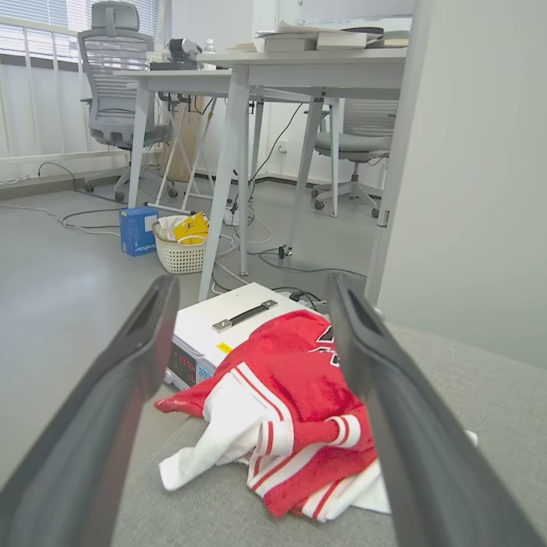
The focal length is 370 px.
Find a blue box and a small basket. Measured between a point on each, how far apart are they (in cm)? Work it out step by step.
Blue box: at (137, 219), depth ≈ 162.2 cm
Small basket: at (181, 257), depth ≈ 148.8 cm
Offset across the image ≈ 27.1 cm
Depth offset = 162.2 - 148.8 = 13.4 cm
Distance = √(offset across the image² + depth offset²) = √(27.1² + 13.4²) = 30.2 cm
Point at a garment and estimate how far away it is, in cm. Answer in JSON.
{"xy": [289, 435], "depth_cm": 26.2}
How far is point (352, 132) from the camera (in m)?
2.62
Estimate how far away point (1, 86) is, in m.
2.28
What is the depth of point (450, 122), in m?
0.61
